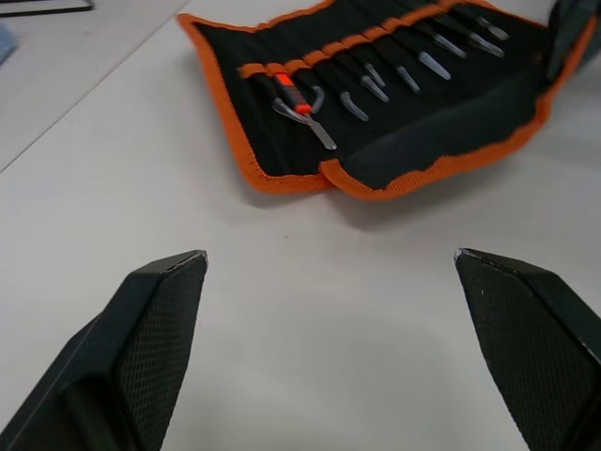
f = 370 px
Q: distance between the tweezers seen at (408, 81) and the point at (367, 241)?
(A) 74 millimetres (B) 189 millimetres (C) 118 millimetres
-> (C) 118 millimetres
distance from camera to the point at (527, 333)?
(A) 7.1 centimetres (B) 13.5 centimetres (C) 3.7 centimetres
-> (A) 7.1 centimetres
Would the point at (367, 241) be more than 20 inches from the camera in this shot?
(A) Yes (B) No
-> (B) No
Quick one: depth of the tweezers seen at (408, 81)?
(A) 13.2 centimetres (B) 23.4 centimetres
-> (B) 23.4 centimetres
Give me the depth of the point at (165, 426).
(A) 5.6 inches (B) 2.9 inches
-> (B) 2.9 inches
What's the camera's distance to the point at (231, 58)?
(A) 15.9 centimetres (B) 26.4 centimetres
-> (B) 26.4 centimetres
